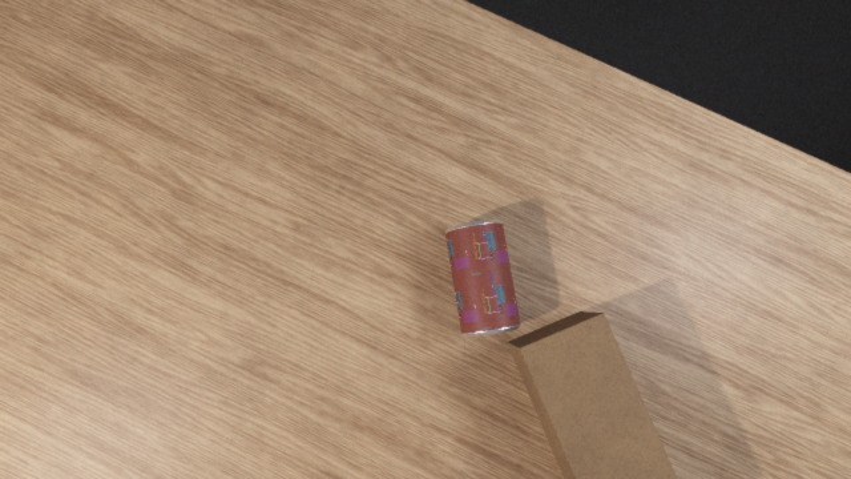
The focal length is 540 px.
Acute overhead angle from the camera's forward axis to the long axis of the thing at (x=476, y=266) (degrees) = 9
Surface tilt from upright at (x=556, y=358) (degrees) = 90
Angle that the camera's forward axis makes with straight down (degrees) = 7
